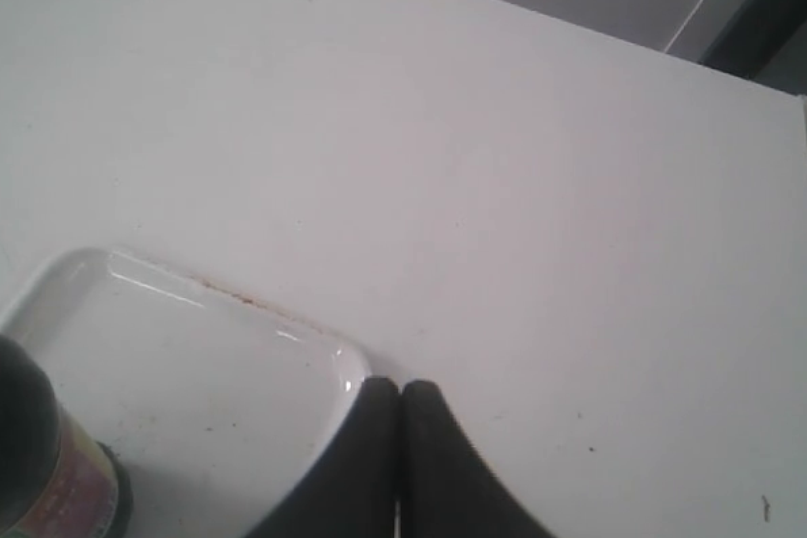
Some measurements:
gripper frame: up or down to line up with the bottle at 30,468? Down
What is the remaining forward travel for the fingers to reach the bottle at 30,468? About 6.1 centimetres
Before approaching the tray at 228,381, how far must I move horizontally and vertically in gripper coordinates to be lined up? Left: 9.0 centimetres; down: 11.9 centimetres
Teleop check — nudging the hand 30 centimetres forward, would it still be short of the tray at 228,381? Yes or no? No
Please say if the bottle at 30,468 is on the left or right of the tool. Left
